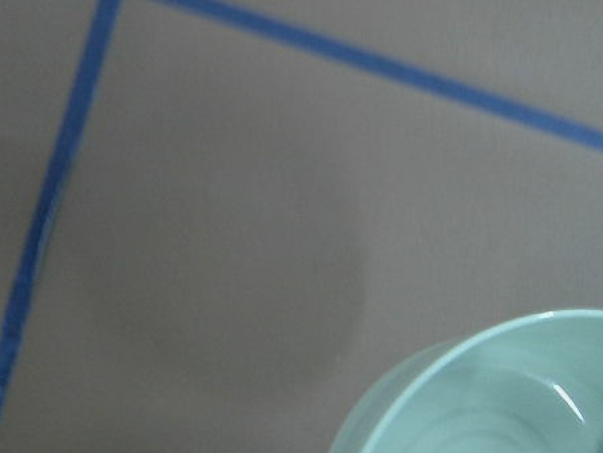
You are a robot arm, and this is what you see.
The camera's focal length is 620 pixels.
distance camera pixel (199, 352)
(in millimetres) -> 271 millimetres
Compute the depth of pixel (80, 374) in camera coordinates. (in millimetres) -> 259 millimetres
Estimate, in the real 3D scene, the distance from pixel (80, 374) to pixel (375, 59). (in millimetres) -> 195 millimetres
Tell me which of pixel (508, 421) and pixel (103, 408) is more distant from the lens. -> Pixel (103, 408)
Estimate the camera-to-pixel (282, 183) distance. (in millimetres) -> 284 millimetres
